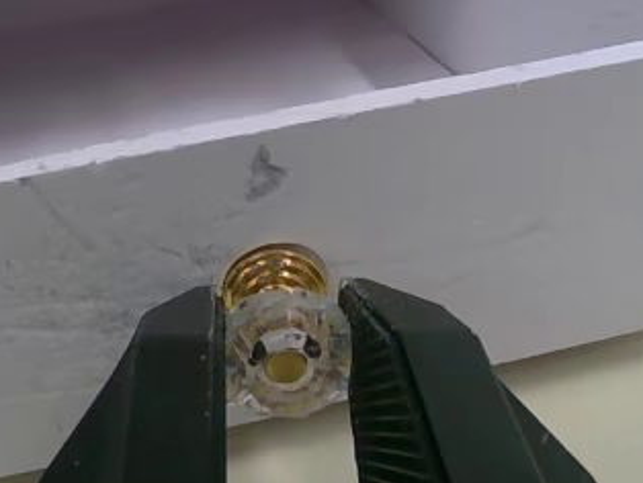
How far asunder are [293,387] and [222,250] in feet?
0.070

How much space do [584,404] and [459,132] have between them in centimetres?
5.1

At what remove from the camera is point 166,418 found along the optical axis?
0.067 m

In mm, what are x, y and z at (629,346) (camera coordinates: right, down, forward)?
(49, 17, 138)

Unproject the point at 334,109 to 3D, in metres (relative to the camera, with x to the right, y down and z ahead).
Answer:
(0.001, -0.016, 0.099)

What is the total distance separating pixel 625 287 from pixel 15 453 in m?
0.090

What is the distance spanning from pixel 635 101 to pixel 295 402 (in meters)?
0.057

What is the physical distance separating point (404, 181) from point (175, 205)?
0.030 m

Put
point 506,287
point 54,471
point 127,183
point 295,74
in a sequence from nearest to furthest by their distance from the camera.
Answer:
1. point 54,471
2. point 127,183
3. point 506,287
4. point 295,74

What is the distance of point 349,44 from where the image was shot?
208mm

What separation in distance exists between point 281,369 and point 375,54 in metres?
0.128

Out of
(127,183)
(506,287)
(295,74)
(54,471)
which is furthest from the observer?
(295,74)

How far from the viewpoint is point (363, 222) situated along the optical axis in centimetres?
10.6

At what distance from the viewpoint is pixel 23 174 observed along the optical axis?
0.090 m

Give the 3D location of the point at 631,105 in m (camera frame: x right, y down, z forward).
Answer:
(0.039, -0.017, 0.107)

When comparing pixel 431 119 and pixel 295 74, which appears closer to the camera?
pixel 431 119

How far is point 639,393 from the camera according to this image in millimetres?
129

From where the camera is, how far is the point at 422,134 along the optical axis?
0.102 m

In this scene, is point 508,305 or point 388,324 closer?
point 388,324

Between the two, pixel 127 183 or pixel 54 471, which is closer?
pixel 54 471

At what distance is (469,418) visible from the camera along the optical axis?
71 millimetres

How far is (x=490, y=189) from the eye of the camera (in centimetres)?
10.7

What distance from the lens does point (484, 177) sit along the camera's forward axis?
0.347 feet
